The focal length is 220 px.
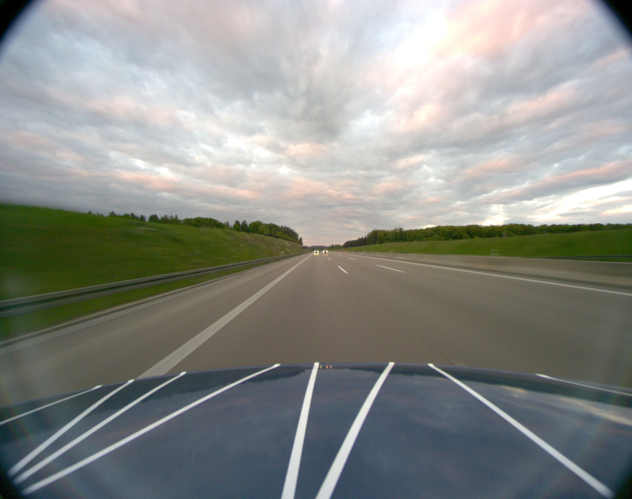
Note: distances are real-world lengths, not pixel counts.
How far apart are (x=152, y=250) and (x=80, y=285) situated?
637 cm

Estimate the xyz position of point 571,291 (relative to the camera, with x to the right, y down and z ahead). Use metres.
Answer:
(8.71, 1.34, 7.61)

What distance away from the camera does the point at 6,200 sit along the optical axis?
403 inches

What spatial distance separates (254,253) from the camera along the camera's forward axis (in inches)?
1280

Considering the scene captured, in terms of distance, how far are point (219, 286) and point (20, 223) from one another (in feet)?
28.0

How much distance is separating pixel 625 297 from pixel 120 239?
2188 centimetres

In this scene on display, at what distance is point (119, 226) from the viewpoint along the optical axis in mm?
15197

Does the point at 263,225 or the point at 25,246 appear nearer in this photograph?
the point at 25,246

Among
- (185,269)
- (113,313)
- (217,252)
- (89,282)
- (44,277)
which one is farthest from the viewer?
(217,252)

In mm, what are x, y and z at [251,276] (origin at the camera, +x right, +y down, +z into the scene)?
(-4354, 1602, 14600)

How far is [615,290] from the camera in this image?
292 inches

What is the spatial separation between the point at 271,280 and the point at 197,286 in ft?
12.4

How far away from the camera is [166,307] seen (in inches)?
272

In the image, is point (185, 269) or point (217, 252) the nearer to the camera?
point (185, 269)

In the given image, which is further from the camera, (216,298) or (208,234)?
(208,234)

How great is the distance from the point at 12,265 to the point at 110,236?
6080mm

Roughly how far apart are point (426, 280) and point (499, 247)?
135 ft

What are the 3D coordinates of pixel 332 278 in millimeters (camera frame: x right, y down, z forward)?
(890, 1472, 12504)

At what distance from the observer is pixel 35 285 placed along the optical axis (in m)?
6.97

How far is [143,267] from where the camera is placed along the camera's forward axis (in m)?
12.1

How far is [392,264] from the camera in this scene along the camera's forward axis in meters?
21.1

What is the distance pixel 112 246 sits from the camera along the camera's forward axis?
39.6 ft

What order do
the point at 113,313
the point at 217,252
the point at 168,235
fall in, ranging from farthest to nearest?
the point at 217,252 → the point at 168,235 → the point at 113,313
